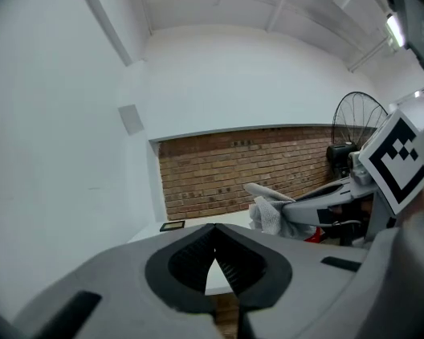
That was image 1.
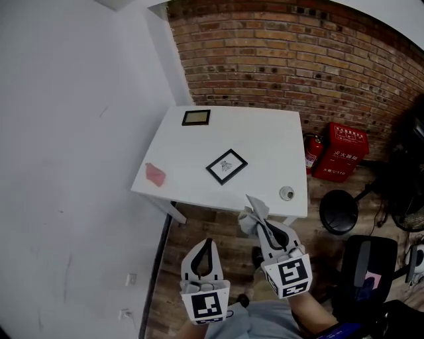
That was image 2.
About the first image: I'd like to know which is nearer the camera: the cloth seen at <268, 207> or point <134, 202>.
The cloth seen at <268, 207>
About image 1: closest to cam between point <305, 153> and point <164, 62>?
Point <164, 62>
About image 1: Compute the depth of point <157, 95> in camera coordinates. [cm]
94.4 centimetres
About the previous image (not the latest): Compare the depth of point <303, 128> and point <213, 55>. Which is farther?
Point <303, 128>
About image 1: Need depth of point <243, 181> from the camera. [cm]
109.9 centimetres
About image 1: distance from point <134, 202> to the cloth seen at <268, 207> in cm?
96.8 centimetres
